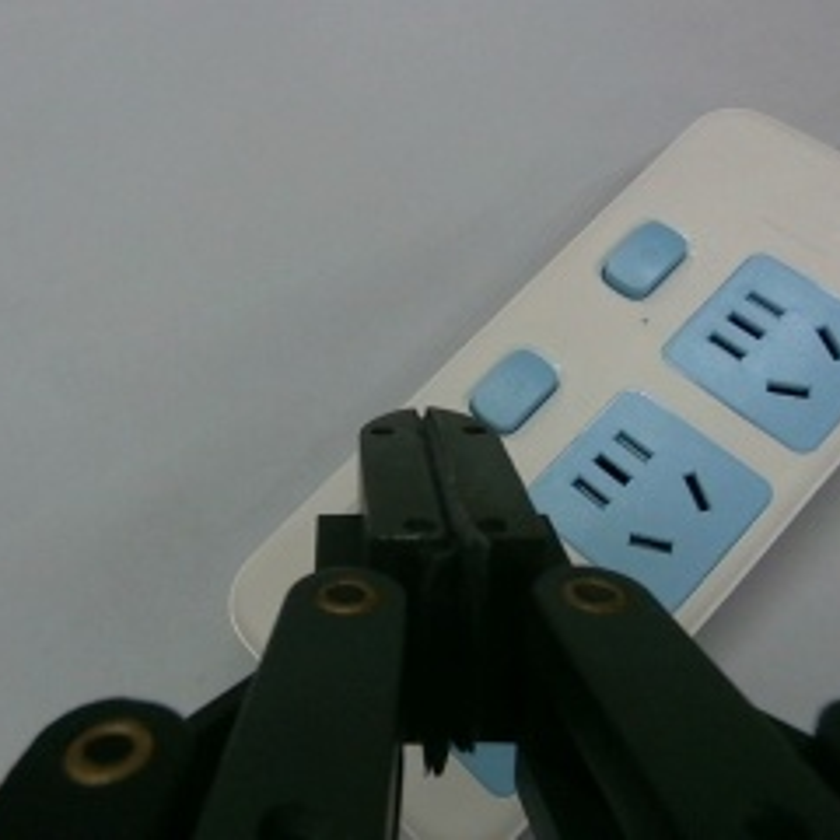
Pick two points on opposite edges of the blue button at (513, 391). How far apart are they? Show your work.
True size ≈ 1.3 cm
Endpoints: (491, 369), (533, 411)
Size in pixels = √((533 − 491)² + (411 − 369)²) = 59 px
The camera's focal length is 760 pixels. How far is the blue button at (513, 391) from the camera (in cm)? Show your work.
Depth = focal length × true size ÷ size in pixels = 760 × 1.3 ÷ 59 = 16.7 cm
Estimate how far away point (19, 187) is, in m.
0.253
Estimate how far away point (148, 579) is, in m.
0.191
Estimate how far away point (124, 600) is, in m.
0.190
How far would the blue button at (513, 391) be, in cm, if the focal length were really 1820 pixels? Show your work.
Depth = focal length × true size ÷ size in pixels = 1820 × 1.3 ÷ 59 = 40.1 cm
